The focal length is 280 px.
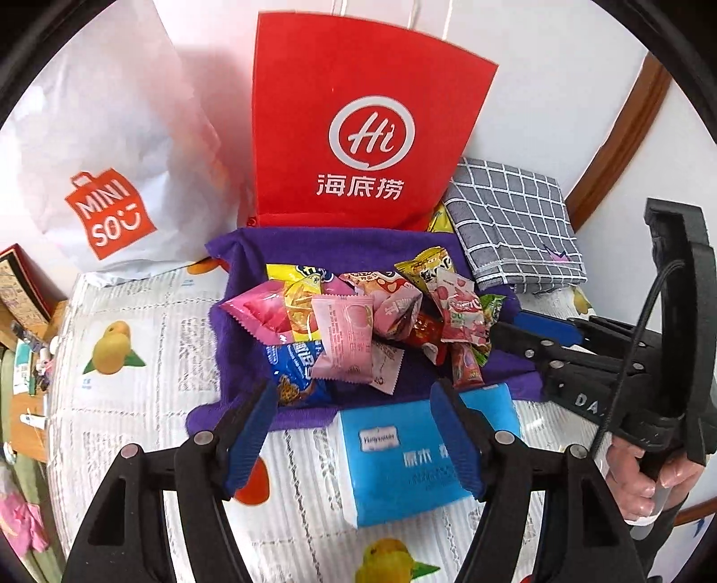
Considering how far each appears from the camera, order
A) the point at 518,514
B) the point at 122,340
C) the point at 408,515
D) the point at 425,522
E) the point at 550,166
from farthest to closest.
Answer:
1. the point at 550,166
2. the point at 122,340
3. the point at 425,522
4. the point at 408,515
5. the point at 518,514

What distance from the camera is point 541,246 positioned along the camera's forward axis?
37.0 centimetres

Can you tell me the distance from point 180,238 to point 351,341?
20.2cm

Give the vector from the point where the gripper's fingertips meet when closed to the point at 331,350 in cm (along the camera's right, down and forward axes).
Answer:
(-1.5, -0.5, 7.8)

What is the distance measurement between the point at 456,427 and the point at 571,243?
550 mm

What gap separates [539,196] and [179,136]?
564mm

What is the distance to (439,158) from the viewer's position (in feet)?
0.841

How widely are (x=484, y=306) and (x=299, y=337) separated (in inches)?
7.59

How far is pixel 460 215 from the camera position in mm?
331

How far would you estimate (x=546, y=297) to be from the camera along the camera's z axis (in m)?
0.377

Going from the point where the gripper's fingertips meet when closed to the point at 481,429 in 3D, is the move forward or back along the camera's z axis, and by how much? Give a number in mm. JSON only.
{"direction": "back", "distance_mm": 52}

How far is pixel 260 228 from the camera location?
0.287 m

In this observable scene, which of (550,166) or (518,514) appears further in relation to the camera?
(550,166)

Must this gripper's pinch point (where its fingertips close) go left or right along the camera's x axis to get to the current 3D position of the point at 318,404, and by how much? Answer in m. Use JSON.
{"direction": "left", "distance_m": 0.028}

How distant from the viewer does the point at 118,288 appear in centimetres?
25.0

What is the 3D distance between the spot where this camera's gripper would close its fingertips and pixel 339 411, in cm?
6.1

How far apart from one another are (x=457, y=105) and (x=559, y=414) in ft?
1.244

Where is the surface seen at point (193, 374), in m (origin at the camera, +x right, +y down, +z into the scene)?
(-0.148, 0.059, 0.221)

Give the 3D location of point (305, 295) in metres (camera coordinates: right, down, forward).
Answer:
(-0.039, -0.013, 0.227)

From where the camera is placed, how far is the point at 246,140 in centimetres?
28.5

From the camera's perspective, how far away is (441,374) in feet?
0.877

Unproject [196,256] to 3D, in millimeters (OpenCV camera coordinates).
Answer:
(-178, -63, 275)

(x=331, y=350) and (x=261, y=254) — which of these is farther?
(x=261, y=254)

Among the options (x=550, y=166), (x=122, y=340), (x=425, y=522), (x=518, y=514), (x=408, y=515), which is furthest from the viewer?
(x=550, y=166)

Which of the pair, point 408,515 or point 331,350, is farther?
point 331,350

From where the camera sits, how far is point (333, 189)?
273mm

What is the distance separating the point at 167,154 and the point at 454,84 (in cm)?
26.1
